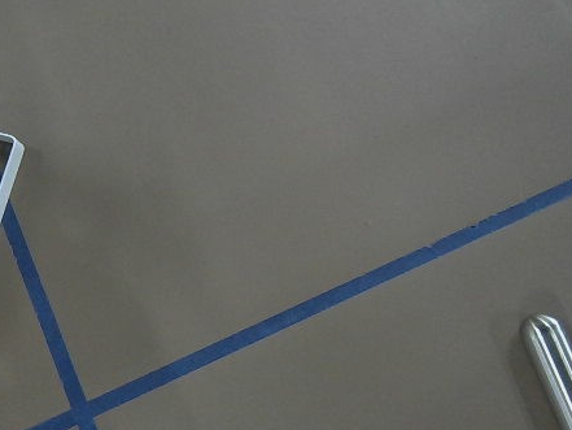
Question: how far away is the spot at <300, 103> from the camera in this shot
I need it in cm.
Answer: 40.0 cm

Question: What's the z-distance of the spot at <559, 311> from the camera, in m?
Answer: 0.374 m

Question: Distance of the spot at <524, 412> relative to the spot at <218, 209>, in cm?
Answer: 22.0 cm

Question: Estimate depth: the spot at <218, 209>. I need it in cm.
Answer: 38.2 cm

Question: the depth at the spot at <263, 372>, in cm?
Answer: 35.9 cm

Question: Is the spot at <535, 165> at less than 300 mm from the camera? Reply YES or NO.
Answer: NO

